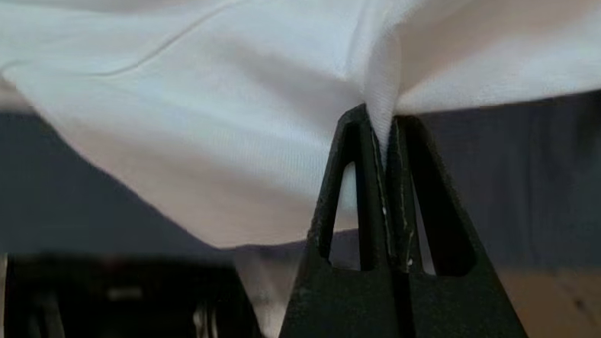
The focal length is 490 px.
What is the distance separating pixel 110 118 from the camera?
0.551 ft

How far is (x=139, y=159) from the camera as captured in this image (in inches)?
6.79

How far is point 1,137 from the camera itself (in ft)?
0.70

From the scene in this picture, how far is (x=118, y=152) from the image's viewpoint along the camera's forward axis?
174 mm

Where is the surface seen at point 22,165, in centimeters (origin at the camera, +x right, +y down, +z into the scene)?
(-11.7, -0.2, 21.5)

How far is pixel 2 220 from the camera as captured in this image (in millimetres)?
223

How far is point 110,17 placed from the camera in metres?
0.18

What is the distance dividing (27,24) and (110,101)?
1.89 inches

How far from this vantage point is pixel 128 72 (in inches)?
6.65

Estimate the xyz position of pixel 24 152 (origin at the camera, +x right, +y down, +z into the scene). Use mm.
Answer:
(-115, -7, 213)

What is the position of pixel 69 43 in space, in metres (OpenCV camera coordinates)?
(-0.081, -0.044, 0.176)

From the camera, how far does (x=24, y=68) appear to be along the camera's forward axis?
0.586 ft

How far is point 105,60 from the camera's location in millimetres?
172
